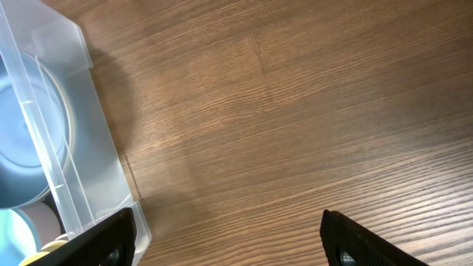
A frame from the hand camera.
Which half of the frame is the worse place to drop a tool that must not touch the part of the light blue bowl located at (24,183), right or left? left
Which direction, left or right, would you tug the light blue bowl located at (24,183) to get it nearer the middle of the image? right
